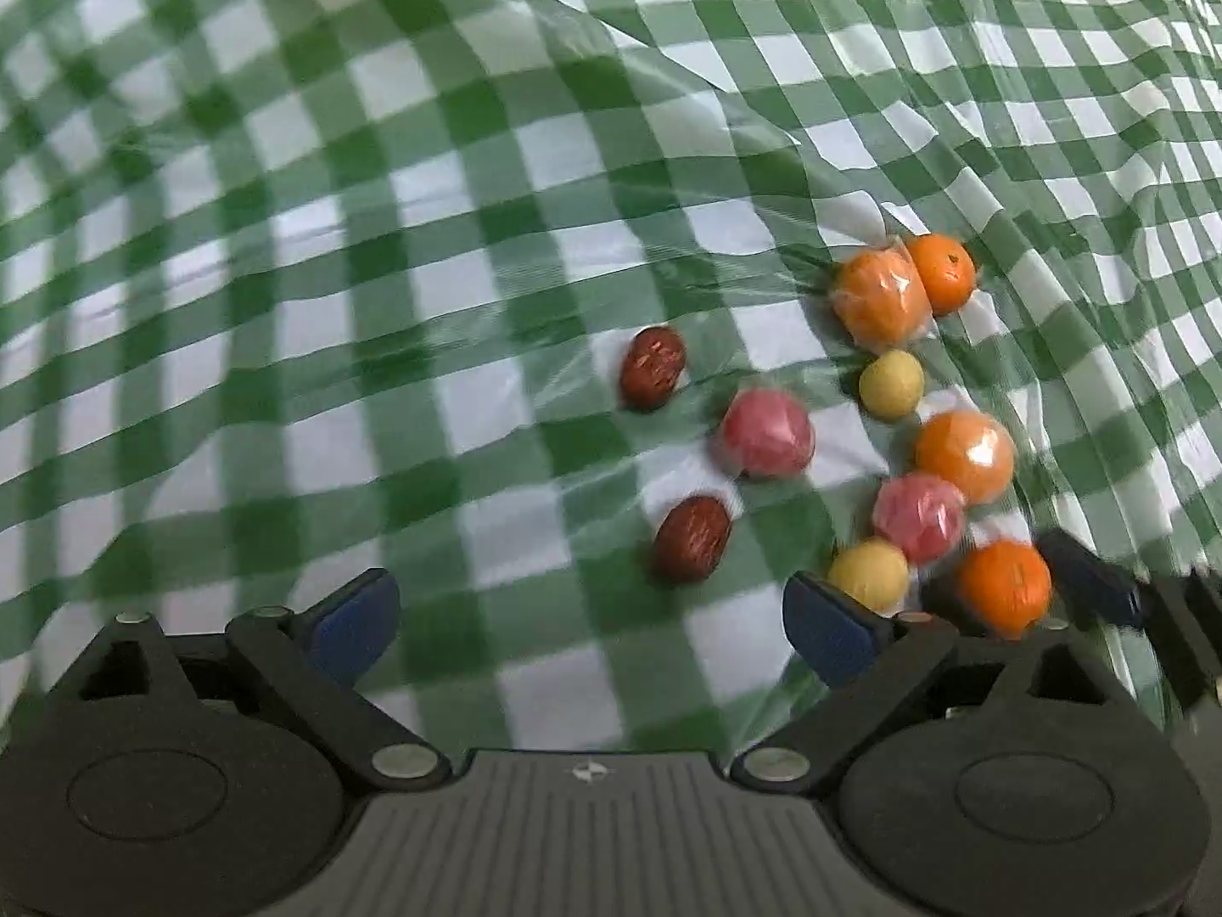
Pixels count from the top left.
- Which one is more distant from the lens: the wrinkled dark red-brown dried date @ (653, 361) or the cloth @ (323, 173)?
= cloth
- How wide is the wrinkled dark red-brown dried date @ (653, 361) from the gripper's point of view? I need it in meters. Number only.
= 0.02
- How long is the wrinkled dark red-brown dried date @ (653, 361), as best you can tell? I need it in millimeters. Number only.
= 32
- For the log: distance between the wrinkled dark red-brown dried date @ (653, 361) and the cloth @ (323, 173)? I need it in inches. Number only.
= 7
